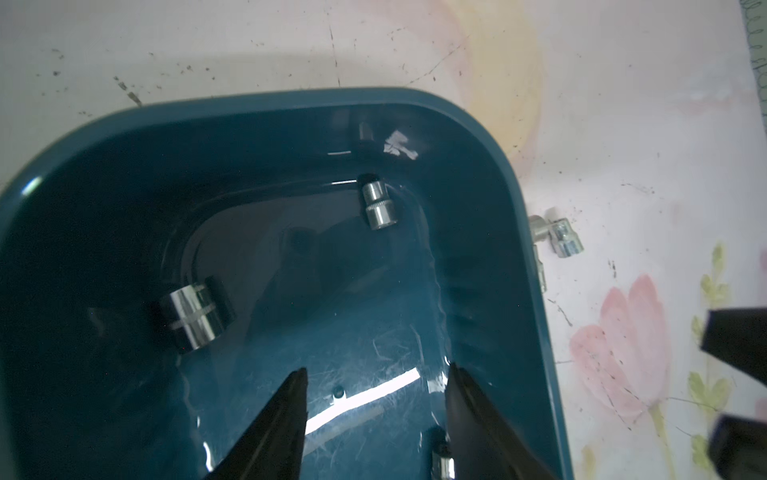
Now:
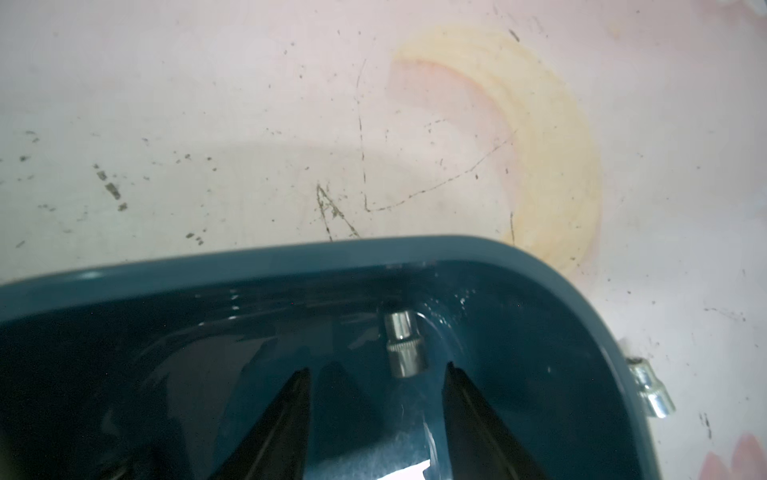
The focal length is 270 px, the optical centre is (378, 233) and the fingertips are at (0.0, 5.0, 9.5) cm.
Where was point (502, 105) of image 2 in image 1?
[456, 12]
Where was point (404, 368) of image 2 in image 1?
[379, 218]
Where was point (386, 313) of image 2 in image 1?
[364, 183]
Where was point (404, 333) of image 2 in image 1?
[377, 195]
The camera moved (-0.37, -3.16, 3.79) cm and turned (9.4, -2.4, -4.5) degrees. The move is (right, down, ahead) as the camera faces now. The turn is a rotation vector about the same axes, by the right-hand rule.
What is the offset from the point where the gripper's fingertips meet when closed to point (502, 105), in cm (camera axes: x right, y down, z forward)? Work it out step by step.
Match in image 1: (456, 12)
Lens distortion: small
Corrected for the turn = (456, 12) rotated by (-9.4, 2.4, 4.5) degrees = (473, 82)
Disparity in x = 473 − 502 = -29 px
Pixels from centre = 473 − 378 = 95 px
Depth = (focal length × move right − pixels from centre × move ahead) ÷ disparity = (270 × (-0.37) − 95 × 3.79) ÷ (-29) = (-99.9 − 360.05) ÷ (-29) = -459.95 ÷ (-29) = 15.9 cm
Right of the camera ≈ 7.4 cm
Down from the camera ≈ -7.1 cm
Offset = (right, down, depth) − fingertips = (7.4, -7.1, 15.9) − (0.0, 5.0, 9.5) = (7.4, -12.1, 6.4) cm
Would the fingertips close on that exact spot? no
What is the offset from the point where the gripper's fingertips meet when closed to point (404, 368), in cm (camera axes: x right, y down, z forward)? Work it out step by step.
Match in image 1: (379, 218)
Lens distortion: small, but non-square pixels can throw off triangulation
Depth ≈ 11.0 cm
Right of the camera ≈ 1.1 cm
Down from the camera ≈ 5.1 cm
Offset = (right, down, depth) − fingertips = (1.1, 5.1, 11.0) − (0.0, 5.0, 9.5) = (1.1, 0.1, 1.5) cm
Would the fingertips close on that exact spot? maybe
